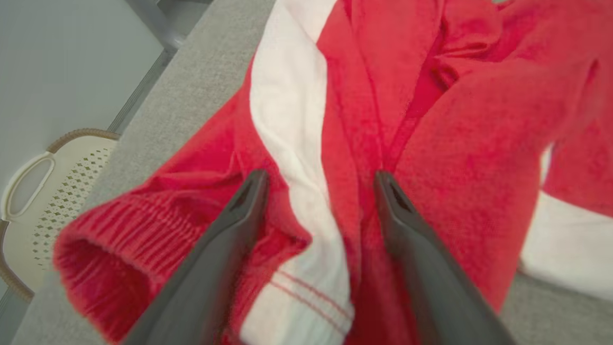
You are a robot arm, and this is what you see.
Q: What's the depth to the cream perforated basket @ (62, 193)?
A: Around 45.8 cm.
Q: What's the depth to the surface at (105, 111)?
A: Around 49.0 cm.
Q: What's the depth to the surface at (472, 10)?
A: Around 13.5 cm.
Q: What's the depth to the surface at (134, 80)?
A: Around 52.0 cm.
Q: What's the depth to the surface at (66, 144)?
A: Around 44.4 cm.
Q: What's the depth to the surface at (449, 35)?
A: Around 13.5 cm.
